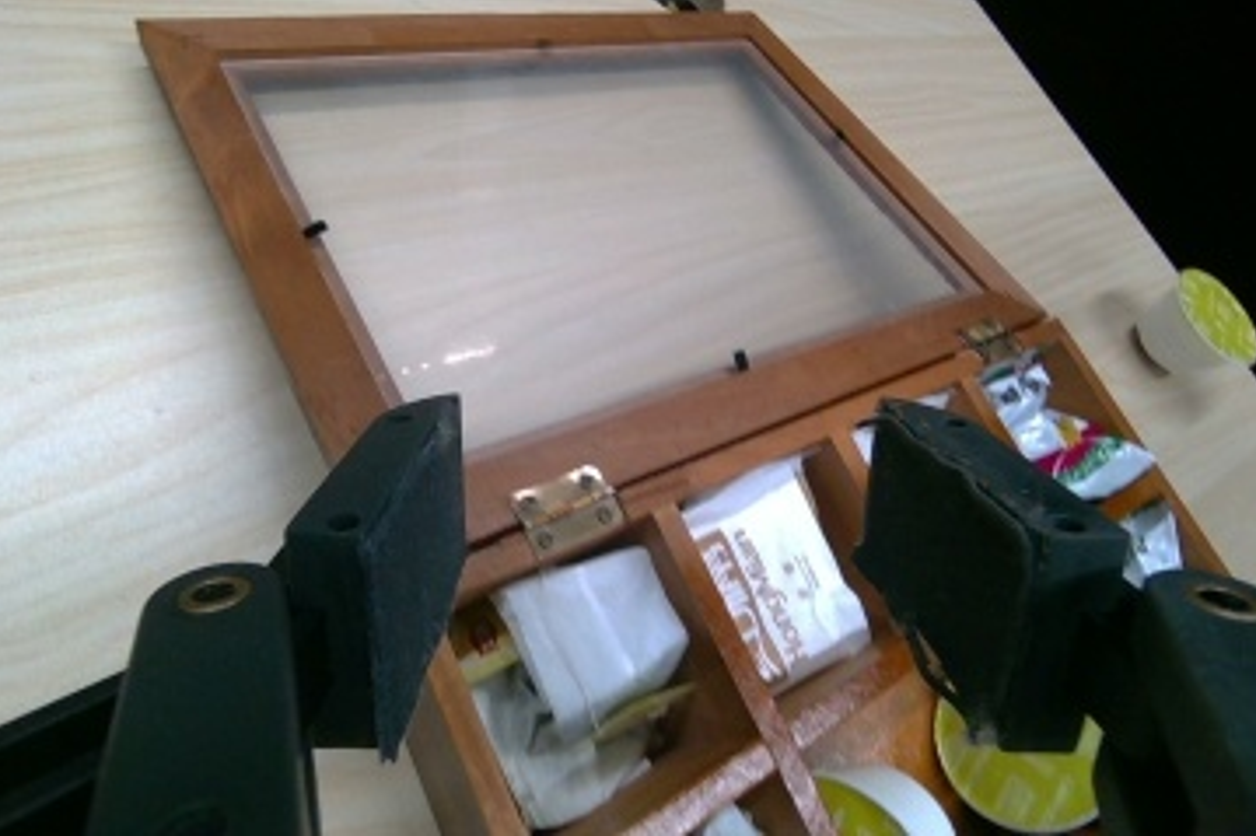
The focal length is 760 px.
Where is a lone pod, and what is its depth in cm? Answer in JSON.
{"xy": [1198, 323], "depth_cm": 36.7}
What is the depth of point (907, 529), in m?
0.091
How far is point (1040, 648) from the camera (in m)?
0.072
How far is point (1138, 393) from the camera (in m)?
0.375
